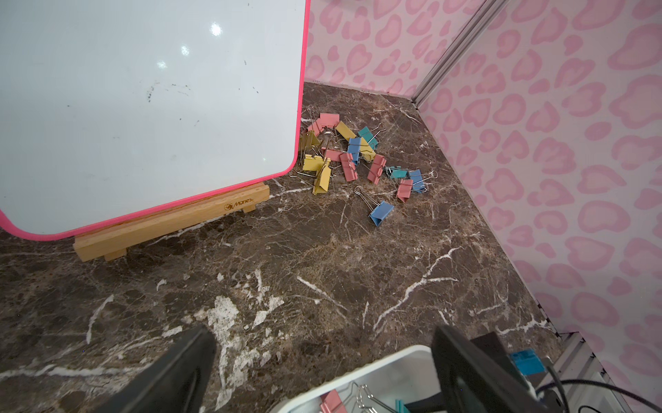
Projected onto the approach axis, the distance from the fingertips to the yellow clip at (322,178) comes to thirty-two centimetres.
The wooden stand at (107,241) is positioned to the gripper's left.
Along where the gripper points, the separation between its tips and the wooden stand at (107,241) is eleven centimetres.
